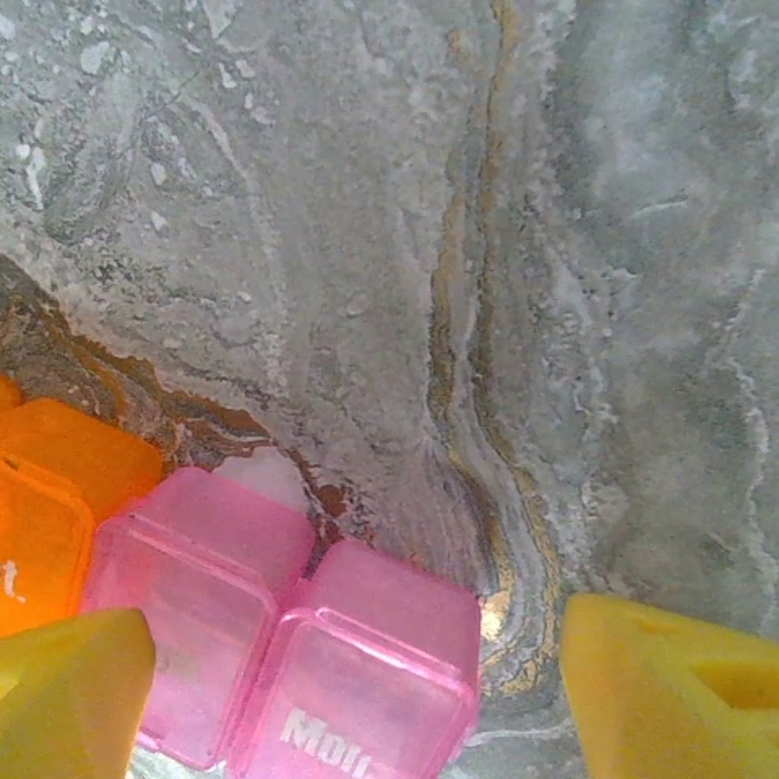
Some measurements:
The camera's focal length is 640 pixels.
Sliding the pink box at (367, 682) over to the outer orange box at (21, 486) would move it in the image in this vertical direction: up.
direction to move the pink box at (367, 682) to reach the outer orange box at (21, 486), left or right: left
